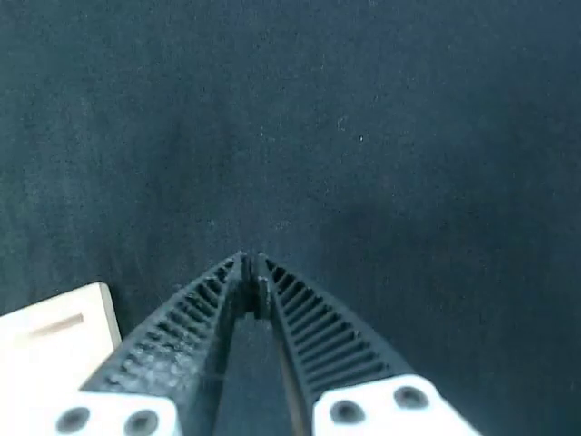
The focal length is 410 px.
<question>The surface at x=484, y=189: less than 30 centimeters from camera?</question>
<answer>yep</answer>
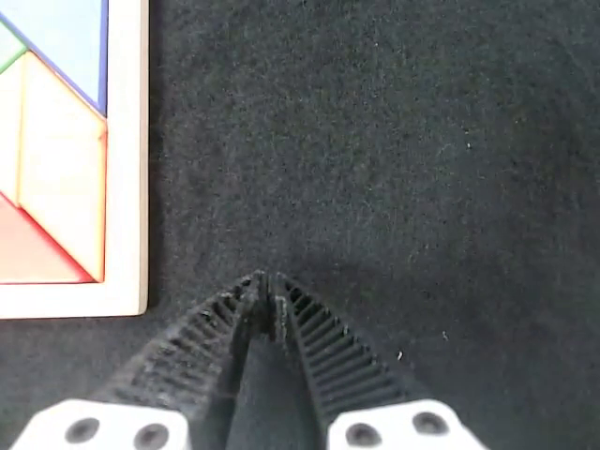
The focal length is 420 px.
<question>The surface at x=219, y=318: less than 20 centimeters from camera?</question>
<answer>yep</answer>
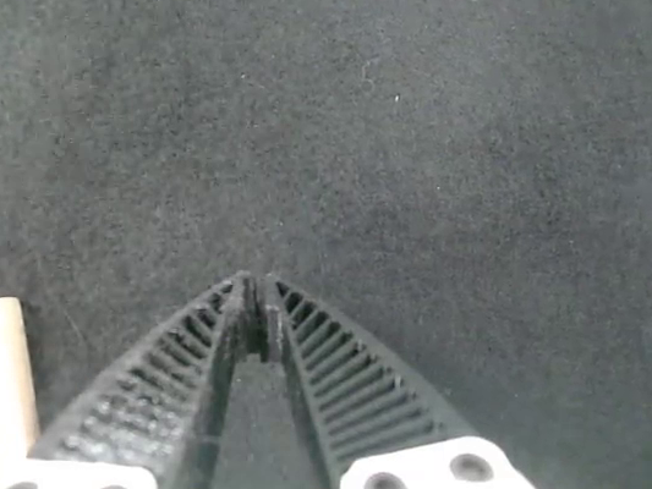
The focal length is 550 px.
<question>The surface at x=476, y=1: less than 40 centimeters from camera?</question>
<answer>yep</answer>
